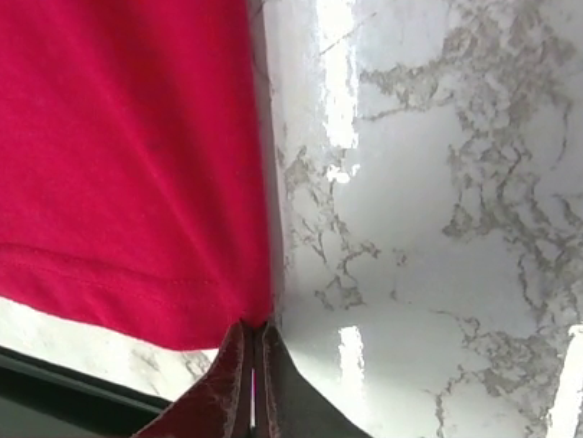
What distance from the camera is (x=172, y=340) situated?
157mm

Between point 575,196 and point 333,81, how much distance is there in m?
0.048

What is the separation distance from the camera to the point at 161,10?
0.111 meters

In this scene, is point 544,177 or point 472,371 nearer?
point 544,177

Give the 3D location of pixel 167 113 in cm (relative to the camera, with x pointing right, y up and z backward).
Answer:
(-2.7, 2.3, -12.1)

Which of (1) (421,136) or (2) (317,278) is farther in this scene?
(2) (317,278)

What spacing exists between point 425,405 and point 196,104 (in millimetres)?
92

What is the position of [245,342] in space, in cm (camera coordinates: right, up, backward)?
(-1.1, -2.8, -12.7)

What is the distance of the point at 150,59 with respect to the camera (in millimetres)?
117

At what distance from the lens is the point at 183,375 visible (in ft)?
0.584

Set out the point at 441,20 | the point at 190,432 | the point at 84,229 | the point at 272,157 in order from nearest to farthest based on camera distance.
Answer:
the point at 190,432
the point at 441,20
the point at 272,157
the point at 84,229

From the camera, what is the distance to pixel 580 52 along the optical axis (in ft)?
0.298

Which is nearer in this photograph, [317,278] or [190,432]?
[190,432]

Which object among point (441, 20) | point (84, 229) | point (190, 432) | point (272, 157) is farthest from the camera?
point (84, 229)

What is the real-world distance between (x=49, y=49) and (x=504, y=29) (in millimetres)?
94

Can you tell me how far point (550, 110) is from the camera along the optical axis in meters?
0.097

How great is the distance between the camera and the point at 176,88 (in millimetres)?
118

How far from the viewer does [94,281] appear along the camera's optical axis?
6.17 inches

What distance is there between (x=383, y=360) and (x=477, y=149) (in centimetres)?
6.0

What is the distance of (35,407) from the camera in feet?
0.772

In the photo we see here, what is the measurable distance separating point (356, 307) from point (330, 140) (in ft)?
0.138

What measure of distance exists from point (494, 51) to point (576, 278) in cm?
4.6

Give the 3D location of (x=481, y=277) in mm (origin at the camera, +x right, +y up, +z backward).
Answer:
(39, -12, -117)
